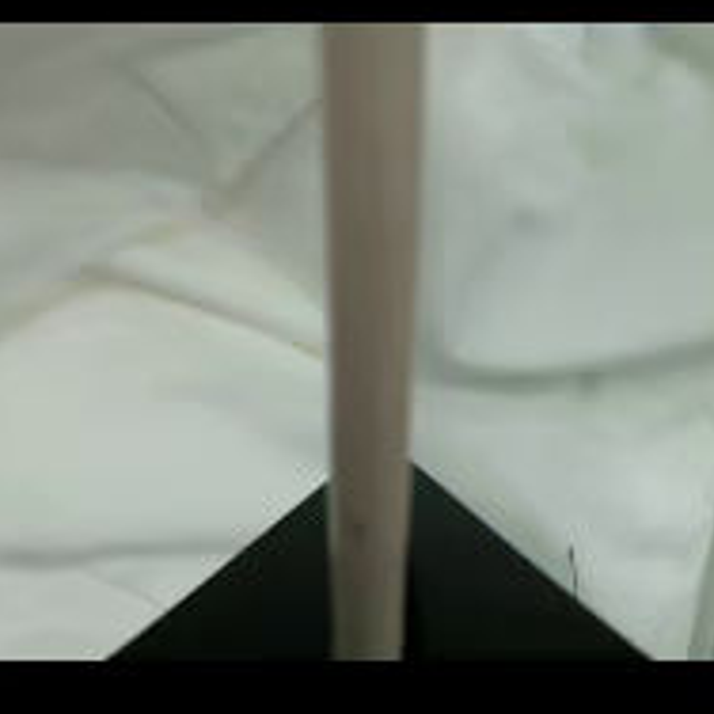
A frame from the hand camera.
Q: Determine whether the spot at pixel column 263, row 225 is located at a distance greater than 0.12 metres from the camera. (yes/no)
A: Yes.
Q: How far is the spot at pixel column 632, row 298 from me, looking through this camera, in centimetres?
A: 31.3 centimetres.
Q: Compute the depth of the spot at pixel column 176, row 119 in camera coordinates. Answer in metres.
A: 0.270 metres.
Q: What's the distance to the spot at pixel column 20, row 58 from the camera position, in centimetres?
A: 25.6 centimetres.
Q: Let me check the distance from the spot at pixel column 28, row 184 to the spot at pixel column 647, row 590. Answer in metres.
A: 0.245 metres.
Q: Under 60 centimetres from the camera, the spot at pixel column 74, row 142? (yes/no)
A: Yes.
